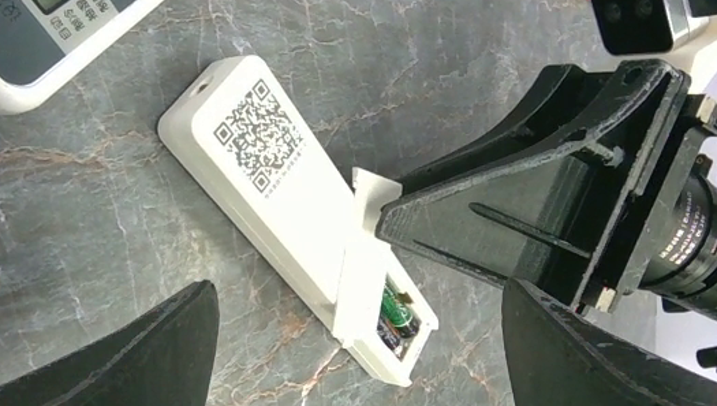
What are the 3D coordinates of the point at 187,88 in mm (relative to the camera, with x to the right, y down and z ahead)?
(-53, -36, 185)

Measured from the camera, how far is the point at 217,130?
0.169 meters

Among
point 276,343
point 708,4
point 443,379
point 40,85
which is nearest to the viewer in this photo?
point 40,85

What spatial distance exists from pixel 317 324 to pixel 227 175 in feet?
0.283

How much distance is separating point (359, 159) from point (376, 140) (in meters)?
0.014

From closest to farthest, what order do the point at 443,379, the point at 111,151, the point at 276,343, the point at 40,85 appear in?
the point at 40,85, the point at 111,151, the point at 276,343, the point at 443,379

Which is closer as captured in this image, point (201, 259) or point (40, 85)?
point (40, 85)

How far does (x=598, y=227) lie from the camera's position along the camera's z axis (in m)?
0.220

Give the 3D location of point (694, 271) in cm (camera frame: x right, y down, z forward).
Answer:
(14.4, 2.9, 24.9)

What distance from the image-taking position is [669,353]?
0.733m

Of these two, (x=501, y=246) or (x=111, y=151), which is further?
(x=501, y=246)

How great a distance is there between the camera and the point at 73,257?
15.8 centimetres

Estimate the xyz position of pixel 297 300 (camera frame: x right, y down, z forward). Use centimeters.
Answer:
(-2.3, 3.7, 22.4)

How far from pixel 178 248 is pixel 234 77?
55 mm

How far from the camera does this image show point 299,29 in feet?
0.732

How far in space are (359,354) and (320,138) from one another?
8.8cm

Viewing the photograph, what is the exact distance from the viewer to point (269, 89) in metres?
0.184

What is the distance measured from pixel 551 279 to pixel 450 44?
0.461ft

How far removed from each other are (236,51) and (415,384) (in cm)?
18.0

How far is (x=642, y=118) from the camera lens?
0.219 m

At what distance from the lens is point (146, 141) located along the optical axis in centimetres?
17.5

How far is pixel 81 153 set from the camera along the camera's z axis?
0.160m

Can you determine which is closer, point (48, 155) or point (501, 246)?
point (48, 155)
